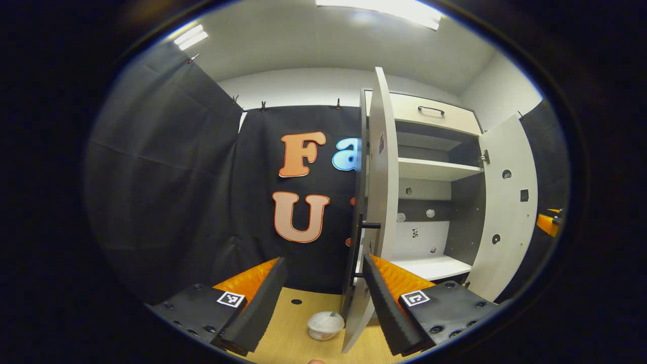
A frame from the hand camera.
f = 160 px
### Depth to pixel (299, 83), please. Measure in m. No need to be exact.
roughly 1.48 m

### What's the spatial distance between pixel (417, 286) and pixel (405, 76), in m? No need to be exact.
roughly 2.32 m

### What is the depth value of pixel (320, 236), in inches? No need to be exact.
roughly 23 in

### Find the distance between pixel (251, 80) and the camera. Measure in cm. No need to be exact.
roughly 160 cm

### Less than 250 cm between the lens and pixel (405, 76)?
yes

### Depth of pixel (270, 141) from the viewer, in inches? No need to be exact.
roughly 26 in

